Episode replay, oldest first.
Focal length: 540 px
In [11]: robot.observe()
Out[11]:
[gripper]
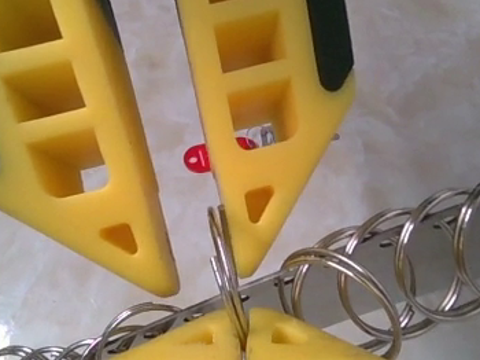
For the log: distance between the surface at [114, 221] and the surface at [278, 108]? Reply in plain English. A string stretched from the surface at [114, 221] to the surface at [278, 108] would measure 1.4 inches.
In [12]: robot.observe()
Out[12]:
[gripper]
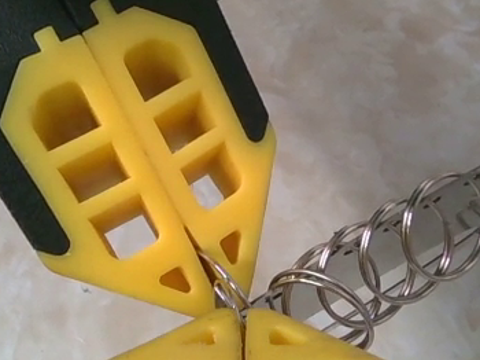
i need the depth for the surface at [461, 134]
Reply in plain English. The distance between the camera and the surface at [461, 134] comes out to 15.4 inches.
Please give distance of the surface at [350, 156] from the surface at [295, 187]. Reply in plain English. The surface at [350, 156] and the surface at [295, 187] sit about 1.9 inches from each other.
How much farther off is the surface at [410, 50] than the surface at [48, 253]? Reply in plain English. Depth-wise, the surface at [410, 50] exceeds the surface at [48, 253] by 13.5 inches.
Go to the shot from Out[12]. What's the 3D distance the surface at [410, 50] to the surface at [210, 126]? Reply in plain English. The distance from the surface at [410, 50] to the surface at [210, 126] is 14.8 inches.
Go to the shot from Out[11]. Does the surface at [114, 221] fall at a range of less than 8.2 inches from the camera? Yep.
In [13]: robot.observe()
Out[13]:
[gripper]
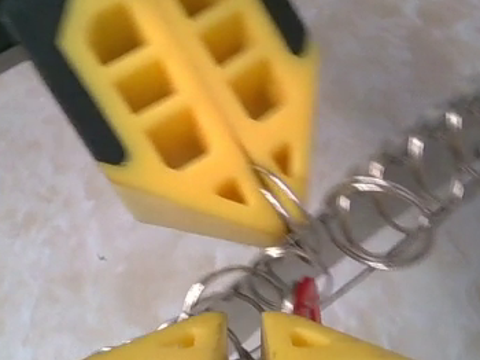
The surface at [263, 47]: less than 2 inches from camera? Nope.
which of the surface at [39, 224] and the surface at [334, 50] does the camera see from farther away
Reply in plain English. Of the surface at [39, 224] and the surface at [334, 50], the one sitting further away is the surface at [334, 50].
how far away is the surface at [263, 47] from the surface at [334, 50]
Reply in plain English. The distance separating the surface at [334, 50] and the surface at [263, 47] is roughly 13.8 inches.
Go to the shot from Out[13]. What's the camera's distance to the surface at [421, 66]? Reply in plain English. Seen from the camera, the surface at [421, 66] lies at a depth of 16.6 inches.
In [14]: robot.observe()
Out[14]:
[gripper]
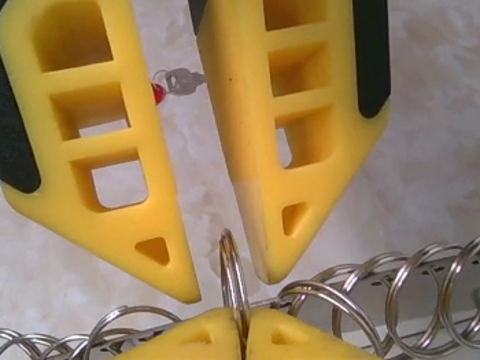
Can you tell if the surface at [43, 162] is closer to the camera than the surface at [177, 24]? Yep.
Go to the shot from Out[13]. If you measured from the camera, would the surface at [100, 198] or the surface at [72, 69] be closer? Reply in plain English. Of the surface at [100, 198] and the surface at [72, 69], the camera is closer to the surface at [72, 69].
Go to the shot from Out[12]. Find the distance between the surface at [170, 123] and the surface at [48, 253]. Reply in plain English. The distance separating the surface at [170, 123] and the surface at [48, 253] is roughly 1.3 inches.
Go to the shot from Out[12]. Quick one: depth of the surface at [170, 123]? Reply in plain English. Looking through the camera, the surface at [170, 123] is about 4.2 inches away.
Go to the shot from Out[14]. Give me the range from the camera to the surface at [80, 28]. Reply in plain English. The z-distance from the camera to the surface at [80, 28] is 3.4 inches.
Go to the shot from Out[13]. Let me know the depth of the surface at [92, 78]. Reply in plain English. The surface at [92, 78] lies at roughly 4.0 inches from the camera.
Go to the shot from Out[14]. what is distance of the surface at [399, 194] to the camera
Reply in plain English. The camera sees the surface at [399, 194] at a depth of 15.1 inches.
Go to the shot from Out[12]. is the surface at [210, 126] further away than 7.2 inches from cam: Nope.
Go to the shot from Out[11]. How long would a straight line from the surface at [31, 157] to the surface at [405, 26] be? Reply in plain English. Measured point to point, the surface at [31, 157] and the surface at [405, 26] are 16.3 inches apart.
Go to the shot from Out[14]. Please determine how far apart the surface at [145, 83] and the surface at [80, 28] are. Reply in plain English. The real-world distance between the surface at [145, 83] and the surface at [80, 28] is approximately 0.6 inches.
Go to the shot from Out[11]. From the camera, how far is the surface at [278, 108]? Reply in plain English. The camera sees the surface at [278, 108] at a depth of 3.8 inches.
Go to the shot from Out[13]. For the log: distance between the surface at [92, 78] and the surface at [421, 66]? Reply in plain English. Measured point to point, the surface at [92, 78] and the surface at [421, 66] are 14.6 inches apart.
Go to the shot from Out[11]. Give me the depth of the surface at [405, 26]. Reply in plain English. The estimated depth of the surface at [405, 26] from the camera is 17.3 inches.
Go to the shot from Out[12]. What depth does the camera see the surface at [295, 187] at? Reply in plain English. Seen from the camera, the surface at [295, 187] lies at a depth of 14.9 inches.
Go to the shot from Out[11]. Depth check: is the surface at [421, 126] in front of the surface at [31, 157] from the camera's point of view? Nope.
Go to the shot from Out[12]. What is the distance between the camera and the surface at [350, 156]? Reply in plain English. Looking through the camera, the surface at [350, 156] is about 15.3 inches away.
